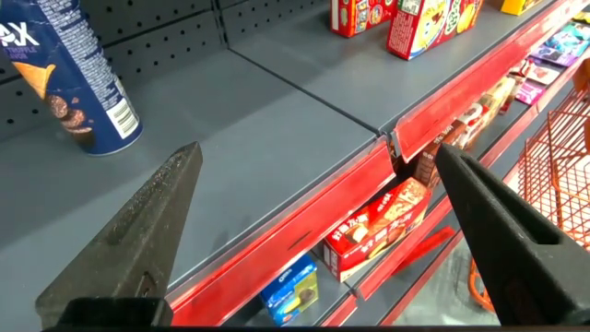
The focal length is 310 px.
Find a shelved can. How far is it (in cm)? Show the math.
Location: (50, 44)
Endpoints: (33, 88), (103, 53)
Size in pixels = sqrt((103 - 33)^2 + (88 - 53)^2) = 78 px
True size: about 6.2 cm
Depth = focal length * true size / size in pixels = 310 * 6.2 / 78 = 24.6 cm
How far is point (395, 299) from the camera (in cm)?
96.1
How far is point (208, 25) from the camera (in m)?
0.41
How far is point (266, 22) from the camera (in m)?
0.47
